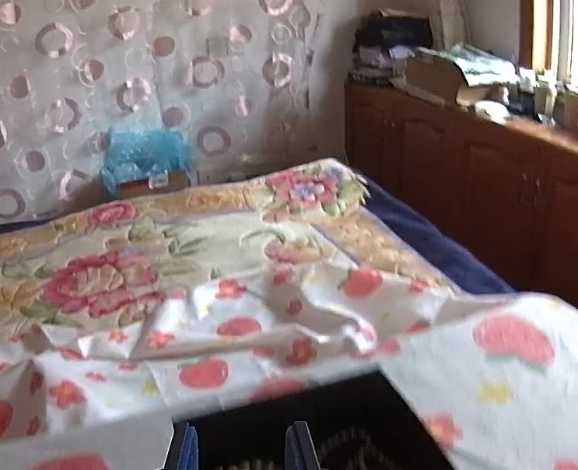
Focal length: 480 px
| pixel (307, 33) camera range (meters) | 2.06 |
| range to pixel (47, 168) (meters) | 1.82 |
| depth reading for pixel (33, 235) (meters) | 1.20 |
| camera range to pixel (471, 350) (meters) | 0.38 |
